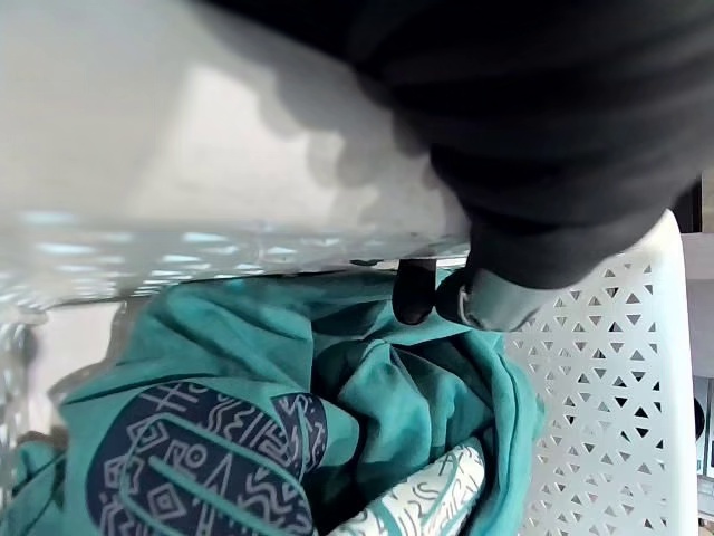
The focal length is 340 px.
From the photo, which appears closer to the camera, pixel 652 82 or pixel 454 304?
pixel 652 82

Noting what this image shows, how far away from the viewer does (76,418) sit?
9.0 cm

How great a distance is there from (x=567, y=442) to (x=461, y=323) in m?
0.17

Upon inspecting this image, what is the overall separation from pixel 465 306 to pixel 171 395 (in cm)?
8.5

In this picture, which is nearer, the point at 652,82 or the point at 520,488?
the point at 652,82

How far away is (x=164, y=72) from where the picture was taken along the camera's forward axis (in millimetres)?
41

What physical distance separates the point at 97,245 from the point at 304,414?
2.76 inches

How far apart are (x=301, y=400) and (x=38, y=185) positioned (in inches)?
3.20

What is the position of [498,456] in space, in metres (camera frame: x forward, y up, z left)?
(0.142, -0.074, -0.057)

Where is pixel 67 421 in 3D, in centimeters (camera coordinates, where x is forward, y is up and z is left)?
(9.0, -3.8, 8.0)

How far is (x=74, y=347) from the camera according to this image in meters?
0.13

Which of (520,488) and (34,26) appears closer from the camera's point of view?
(34,26)

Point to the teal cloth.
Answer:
(369,424)

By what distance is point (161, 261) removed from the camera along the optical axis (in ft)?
0.27

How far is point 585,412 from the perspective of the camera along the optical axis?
0.20m

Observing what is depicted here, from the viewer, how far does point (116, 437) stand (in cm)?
8.7

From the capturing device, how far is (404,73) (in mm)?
44

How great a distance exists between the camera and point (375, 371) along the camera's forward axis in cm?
13.3
